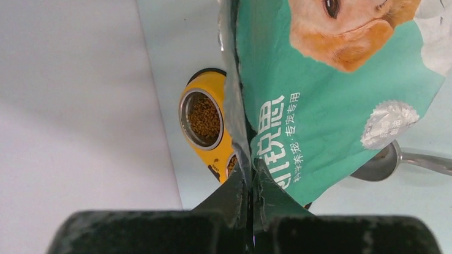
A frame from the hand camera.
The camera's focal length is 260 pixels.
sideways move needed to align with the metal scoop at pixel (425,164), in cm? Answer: My estimate is 22.3cm to the right.
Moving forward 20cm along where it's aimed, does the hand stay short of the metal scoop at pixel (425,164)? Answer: No.
